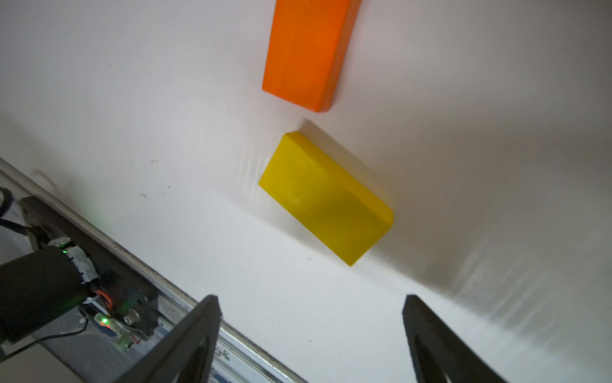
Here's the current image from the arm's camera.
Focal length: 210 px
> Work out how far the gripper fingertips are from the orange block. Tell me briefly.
Approximately 10.1 cm.
